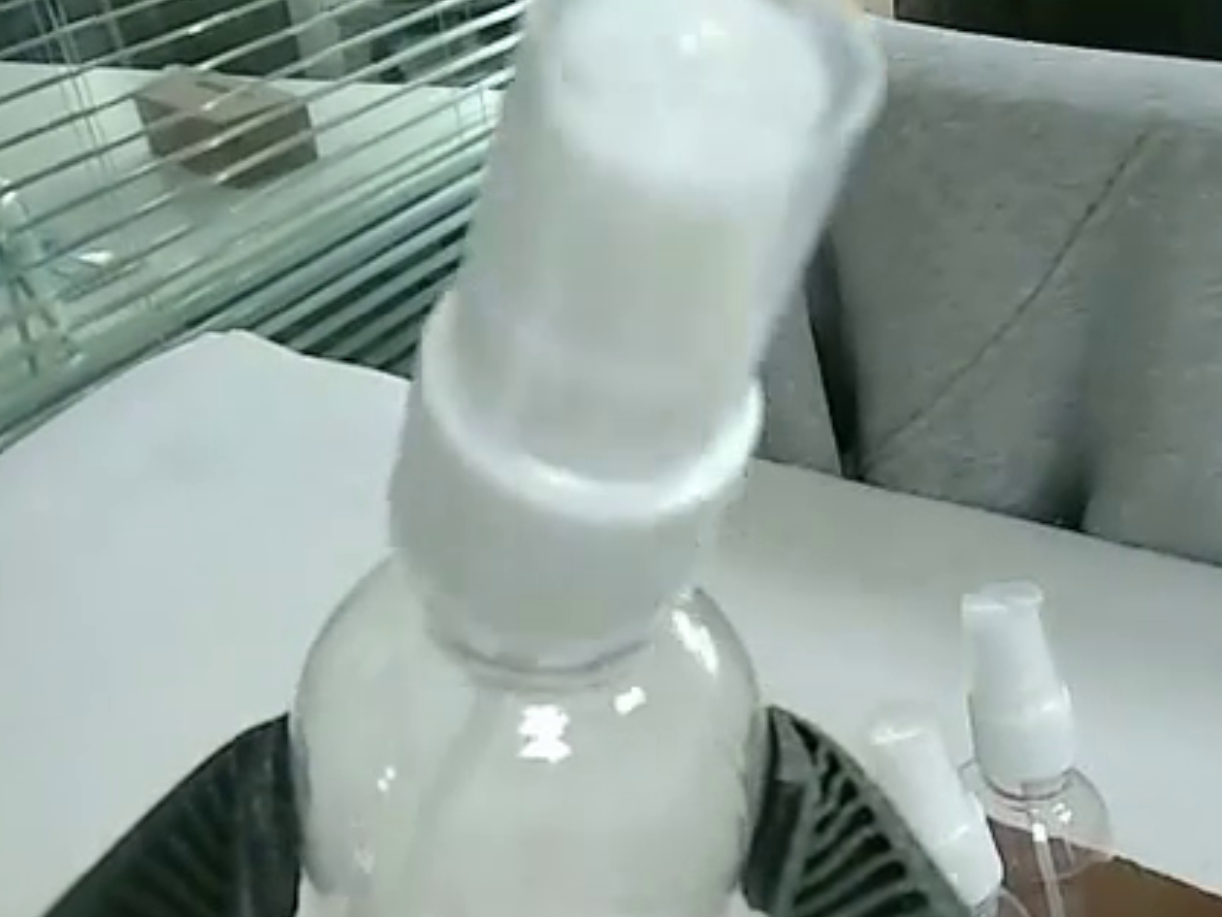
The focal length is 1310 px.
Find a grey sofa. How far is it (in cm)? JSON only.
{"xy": [1156, 289], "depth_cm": 44.1}
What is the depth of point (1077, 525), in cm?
52.3
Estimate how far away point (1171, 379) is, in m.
0.455
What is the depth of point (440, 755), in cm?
11.3
